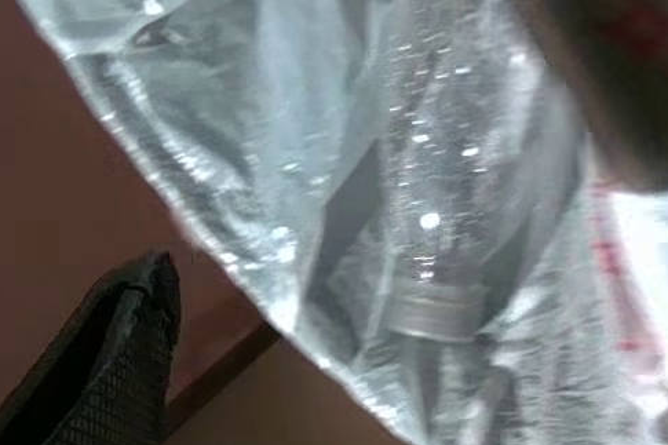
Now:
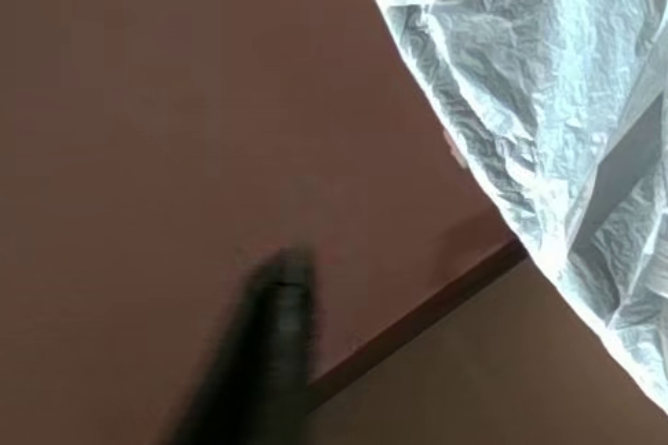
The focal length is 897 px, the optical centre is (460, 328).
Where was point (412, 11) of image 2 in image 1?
[102, 60]
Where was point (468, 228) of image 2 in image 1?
[213, 315]
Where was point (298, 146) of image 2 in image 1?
[10, 245]
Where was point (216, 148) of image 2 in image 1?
out of view
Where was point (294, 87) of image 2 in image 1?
out of view
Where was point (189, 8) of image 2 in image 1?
out of view
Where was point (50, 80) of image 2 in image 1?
out of view
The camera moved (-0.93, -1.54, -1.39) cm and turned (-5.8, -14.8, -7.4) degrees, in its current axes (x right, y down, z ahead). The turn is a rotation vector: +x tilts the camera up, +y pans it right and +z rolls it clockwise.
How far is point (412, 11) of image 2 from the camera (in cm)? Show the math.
In image 1: (102, 60)
Lens distortion: small
Corrected for the turn = (102, 60) rotated by (5.8, 14.8, 7.4) degrees = (383, -51)
Parallax in y = -51 − 11 = -62 px
Pixels from centre = -51 − 328 = -379 px
Depth = (focal length × move down − pixels from centre × move ahead) ÷ parallax = (897 × (-1.54) − (-379) × (-1.39)) ÷ (-62) = (-1381.38 − 526.81) ÷ (-62) = -1908.19 ÷ (-62) = 30.8 cm
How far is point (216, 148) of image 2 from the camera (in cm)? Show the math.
In image 1: out of view, so can't triangulate
Depth ≈ 70.9 cm
